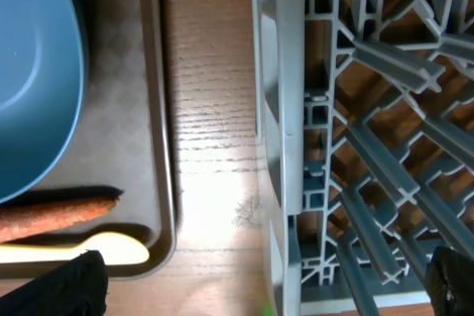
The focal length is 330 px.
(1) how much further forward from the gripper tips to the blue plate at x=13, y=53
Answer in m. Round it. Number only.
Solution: 0.13
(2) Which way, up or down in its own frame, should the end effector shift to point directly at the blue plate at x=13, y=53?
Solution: up
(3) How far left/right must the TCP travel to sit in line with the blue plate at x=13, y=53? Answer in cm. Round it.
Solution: left 15
